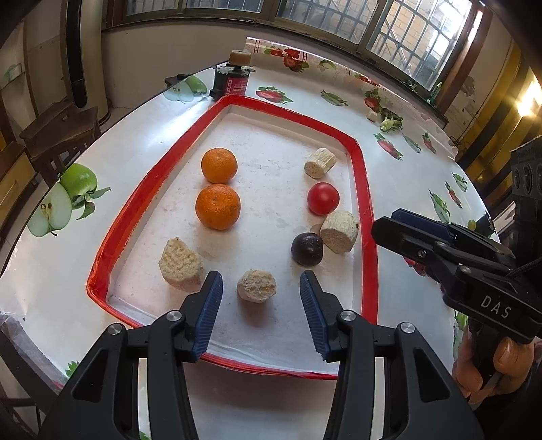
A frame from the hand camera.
In a Ken Burns effect going from the red tomato near column 322, row 197 to the orange near column 217, row 202, does the view drift right or left? -> left
When the red tomato near column 322, row 197 is pulled away from the orange near column 217, row 202, which side of the red tomato near column 322, row 197 goes last, left or right? -> left
